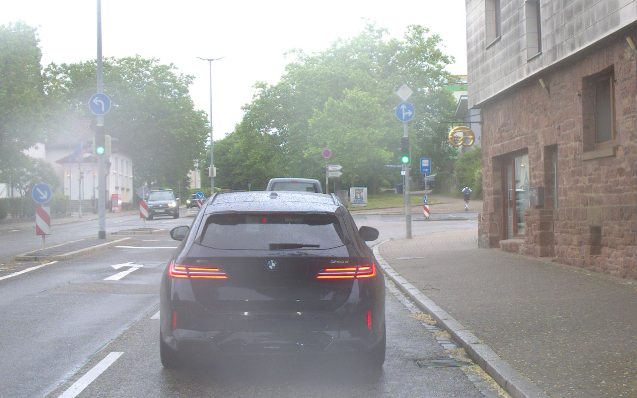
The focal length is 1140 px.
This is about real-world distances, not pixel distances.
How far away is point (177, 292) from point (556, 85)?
1314 cm

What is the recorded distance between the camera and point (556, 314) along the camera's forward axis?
12.7 m

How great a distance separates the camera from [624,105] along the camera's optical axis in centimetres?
1742

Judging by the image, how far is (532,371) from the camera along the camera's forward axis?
29.9 feet

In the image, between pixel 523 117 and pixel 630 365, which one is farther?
pixel 523 117

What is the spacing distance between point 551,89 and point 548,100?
1.23 ft

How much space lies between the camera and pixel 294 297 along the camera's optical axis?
8.64 metres

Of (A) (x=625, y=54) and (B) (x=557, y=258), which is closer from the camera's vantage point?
(A) (x=625, y=54)

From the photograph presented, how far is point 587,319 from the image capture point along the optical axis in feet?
39.5

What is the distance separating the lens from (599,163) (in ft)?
59.3

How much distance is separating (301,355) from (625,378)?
244 centimetres

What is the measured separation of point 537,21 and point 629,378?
519 inches

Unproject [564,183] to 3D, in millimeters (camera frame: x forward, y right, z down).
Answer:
(20794, 4531, -207)

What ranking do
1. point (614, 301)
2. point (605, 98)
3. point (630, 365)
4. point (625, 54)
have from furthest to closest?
1. point (605, 98)
2. point (625, 54)
3. point (614, 301)
4. point (630, 365)

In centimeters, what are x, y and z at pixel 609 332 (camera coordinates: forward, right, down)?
(1120, 289, 134)

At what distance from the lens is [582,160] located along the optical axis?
19.1m

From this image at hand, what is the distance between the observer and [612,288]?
599 inches

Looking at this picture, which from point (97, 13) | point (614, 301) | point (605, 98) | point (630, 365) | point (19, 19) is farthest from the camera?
point (19, 19)

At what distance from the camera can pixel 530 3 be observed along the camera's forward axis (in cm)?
2121

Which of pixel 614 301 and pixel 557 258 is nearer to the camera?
pixel 614 301

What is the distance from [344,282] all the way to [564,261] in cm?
1185

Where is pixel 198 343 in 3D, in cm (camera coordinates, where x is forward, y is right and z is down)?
(858, -89, 111)

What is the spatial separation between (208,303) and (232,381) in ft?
2.14
